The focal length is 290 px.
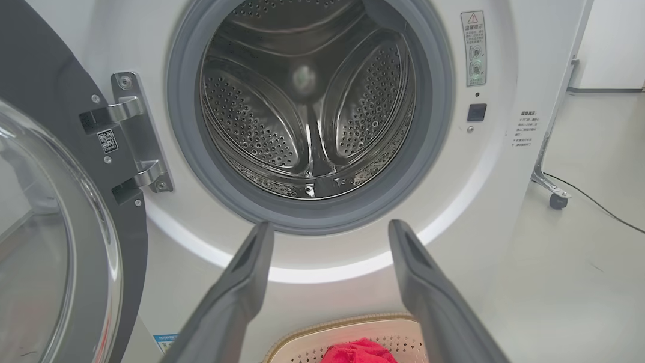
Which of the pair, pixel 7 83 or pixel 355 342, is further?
pixel 355 342

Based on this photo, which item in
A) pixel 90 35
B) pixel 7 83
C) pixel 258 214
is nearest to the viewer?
pixel 7 83

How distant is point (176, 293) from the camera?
400 mm

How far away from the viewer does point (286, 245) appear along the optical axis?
0.401 m

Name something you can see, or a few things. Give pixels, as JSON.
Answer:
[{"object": "drum", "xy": [307, 88]}]

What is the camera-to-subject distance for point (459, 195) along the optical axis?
0.379 metres

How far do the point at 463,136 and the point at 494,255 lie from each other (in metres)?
0.206

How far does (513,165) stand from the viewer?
0.361 m

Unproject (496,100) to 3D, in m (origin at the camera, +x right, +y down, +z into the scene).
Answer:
(0.197, -0.091, 0.331)

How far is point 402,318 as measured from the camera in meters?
0.447

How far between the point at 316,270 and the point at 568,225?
89.1 centimetres

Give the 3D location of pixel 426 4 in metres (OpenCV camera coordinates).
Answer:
(0.104, -0.177, 0.298)

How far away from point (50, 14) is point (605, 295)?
1.078 metres

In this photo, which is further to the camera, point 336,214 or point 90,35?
point 336,214

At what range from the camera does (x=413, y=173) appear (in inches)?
14.55

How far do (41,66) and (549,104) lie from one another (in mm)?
474

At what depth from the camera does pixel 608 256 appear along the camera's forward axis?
0.749m

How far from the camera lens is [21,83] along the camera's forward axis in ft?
0.629
